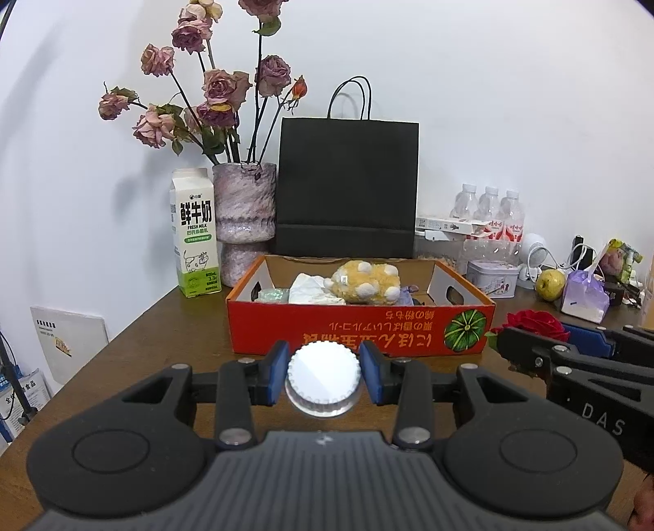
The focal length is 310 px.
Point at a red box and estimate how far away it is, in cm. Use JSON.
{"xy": [403, 331], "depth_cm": 34.2}
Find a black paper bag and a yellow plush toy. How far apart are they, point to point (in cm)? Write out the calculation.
Black paper bag: at (348, 176), depth ≈ 52.4 cm
Yellow plush toy: at (359, 282), depth ≈ 37.3 cm
Gap across the image ≈ 18.4 cm
Depth gap = 52.4 − 37.3 = 15.1 cm
Distance = √(gap across the image² + depth gap²) = √(18.4² + 15.1²) = 23.8 cm
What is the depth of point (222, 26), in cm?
51.7
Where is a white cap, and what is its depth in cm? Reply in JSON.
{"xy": [323, 375], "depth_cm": 13.1}
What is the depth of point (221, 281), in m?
0.595
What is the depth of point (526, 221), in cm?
64.9
